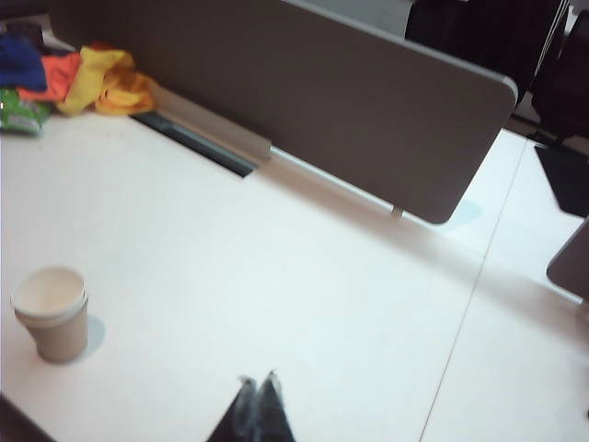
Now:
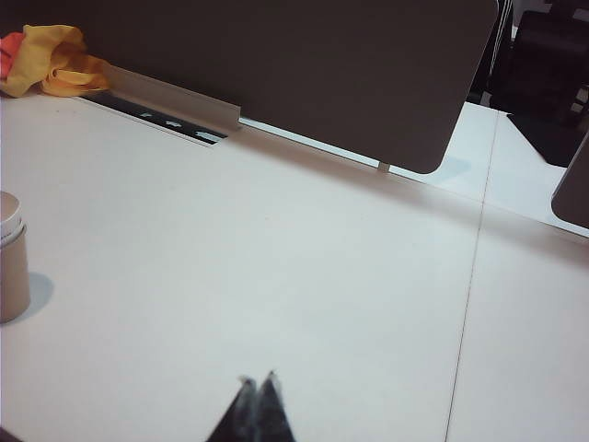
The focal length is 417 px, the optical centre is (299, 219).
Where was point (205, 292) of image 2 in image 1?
[224, 343]
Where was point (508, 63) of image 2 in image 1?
[556, 65]
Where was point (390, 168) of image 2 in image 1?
[403, 213]
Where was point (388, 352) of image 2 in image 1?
[368, 413]
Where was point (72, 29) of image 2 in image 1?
[123, 55]
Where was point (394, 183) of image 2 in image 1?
[404, 230]
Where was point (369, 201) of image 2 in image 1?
[377, 250]
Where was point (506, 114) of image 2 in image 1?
[534, 145]
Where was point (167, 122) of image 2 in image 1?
[204, 149]
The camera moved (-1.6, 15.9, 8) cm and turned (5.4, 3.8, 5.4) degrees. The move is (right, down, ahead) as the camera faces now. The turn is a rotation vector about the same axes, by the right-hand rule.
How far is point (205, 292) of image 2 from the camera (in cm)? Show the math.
Same point in image 1: (224, 343)
Lens distortion: small
Corrected for the turn = (224, 343) rotated by (-5.4, -3.8, -5.4) degrees = (207, 397)
Shift in y = 397 − 292 = 105 px
Pixels from centre = 397 − 219 = 178 px
Depth = (focal length × move down − pixels from centre × move ahead) / shift = (417 × 15.9 − 178 × 8) / 105 = (6630.3 − 1424) / 105 = 5206.3 / 105 = 49.6 cm
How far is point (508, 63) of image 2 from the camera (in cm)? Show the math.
Same point in image 1: (556, 65)
Lens distortion: small
Corrected for the turn = (556, 65) rotated by (-5.4, -3.8, -5.4) degrees = (500, 92)
Shift in y = 92 − 63 = 29 px
Pixels from centre = 92 − 219 = -127 px
Depth = (focal length × move down − pixels from centre × move ahead) / shift = (417 × 15.9 − (-127) × 8) / 29 = (6630.3 − (-1016)) / 29 = 7646.3 / 29 = 263.7 cm
